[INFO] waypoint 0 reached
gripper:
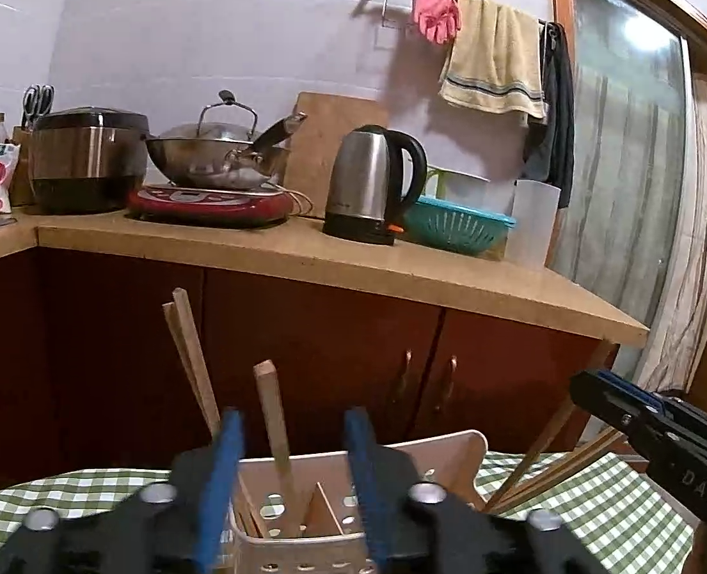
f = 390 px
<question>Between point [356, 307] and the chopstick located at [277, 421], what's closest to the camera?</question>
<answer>the chopstick located at [277, 421]</answer>
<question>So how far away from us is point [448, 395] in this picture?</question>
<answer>60.8 centimetres</answer>
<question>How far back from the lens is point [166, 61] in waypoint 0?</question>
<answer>98.1 centimetres</answer>
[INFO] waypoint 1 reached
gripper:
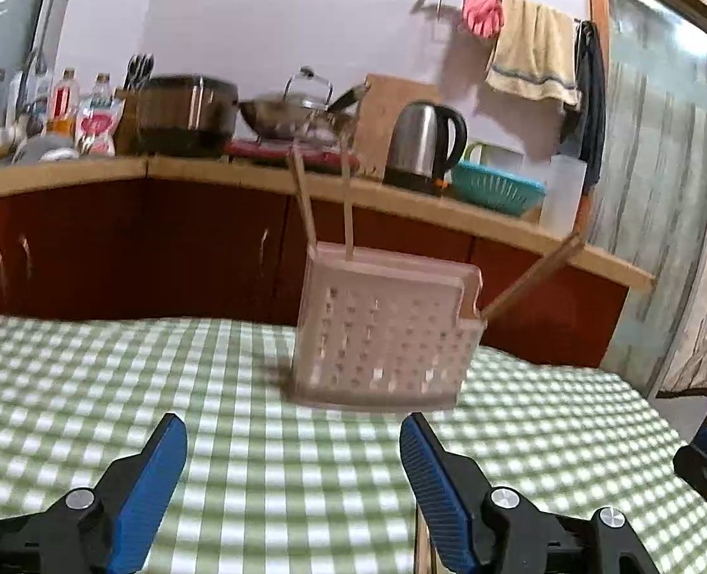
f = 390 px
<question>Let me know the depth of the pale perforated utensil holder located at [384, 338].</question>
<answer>35.3 centimetres</answer>
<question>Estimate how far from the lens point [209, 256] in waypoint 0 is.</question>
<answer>55.3 centimetres</answer>
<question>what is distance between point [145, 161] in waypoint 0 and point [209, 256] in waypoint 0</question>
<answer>47.0 centimetres</answer>
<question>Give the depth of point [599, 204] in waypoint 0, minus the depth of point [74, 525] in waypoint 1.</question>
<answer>129.6 centimetres</answer>
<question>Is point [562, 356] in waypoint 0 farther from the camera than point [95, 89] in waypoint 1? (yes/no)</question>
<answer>no</answer>
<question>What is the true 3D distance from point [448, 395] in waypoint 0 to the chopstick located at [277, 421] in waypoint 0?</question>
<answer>50.6 centimetres</answer>
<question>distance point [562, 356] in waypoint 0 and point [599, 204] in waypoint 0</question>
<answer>108.2 centimetres</answer>
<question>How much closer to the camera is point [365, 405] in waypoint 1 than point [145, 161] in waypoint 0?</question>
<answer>44.7 centimetres</answer>
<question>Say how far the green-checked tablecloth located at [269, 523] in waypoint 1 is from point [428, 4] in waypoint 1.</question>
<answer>144.5 centimetres</answer>
